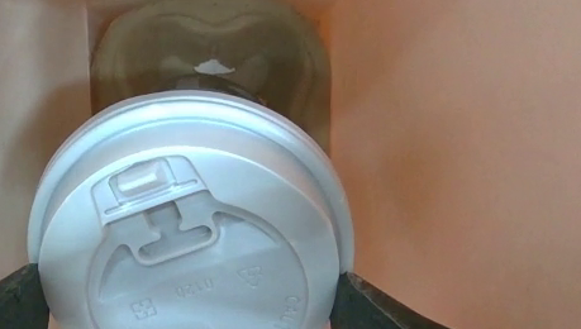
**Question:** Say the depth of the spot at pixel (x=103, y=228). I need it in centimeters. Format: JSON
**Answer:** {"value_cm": 12.3}

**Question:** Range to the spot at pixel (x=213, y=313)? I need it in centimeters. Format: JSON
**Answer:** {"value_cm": 13.7}

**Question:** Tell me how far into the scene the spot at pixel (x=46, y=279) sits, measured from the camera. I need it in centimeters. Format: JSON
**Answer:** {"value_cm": 12.9}

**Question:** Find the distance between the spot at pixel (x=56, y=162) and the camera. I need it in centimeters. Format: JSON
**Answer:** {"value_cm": 12.4}

